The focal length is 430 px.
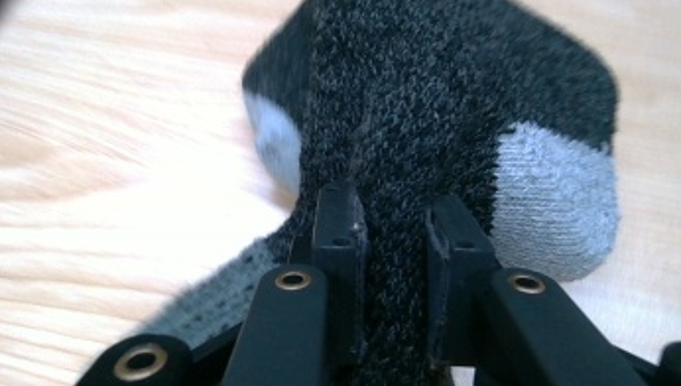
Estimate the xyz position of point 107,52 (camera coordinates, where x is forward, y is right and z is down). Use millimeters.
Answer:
(209, -112, -68)

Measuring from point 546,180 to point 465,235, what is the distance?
0.039m

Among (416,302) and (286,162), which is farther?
(286,162)

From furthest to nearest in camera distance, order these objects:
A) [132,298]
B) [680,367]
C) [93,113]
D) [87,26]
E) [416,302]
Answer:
1. [87,26]
2. [93,113]
3. [132,298]
4. [416,302]
5. [680,367]

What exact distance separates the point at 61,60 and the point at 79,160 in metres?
0.067

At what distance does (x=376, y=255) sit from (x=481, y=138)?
40 mm

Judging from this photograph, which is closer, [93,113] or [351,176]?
[351,176]

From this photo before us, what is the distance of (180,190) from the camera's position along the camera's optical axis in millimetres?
164

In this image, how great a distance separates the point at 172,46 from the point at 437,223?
0.178 metres

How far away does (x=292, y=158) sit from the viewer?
0.140 meters

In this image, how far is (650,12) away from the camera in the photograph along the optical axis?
223mm

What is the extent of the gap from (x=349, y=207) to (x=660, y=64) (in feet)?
0.650

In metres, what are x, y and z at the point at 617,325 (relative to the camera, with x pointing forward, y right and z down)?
(0.134, 0.089, 0.043)

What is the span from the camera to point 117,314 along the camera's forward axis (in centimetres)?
13.8

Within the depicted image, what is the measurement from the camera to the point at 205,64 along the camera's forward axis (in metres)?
0.203

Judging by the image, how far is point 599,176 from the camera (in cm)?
11.2

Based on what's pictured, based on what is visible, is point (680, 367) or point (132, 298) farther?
point (132, 298)

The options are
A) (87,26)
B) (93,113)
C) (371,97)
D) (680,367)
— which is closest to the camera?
(680,367)

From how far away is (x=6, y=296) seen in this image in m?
0.142

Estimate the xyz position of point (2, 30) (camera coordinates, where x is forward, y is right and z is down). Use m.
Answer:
(0.220, -0.170, -0.082)

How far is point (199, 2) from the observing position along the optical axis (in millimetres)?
230

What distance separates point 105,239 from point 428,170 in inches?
4.71

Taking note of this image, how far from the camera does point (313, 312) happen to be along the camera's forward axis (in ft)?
0.208
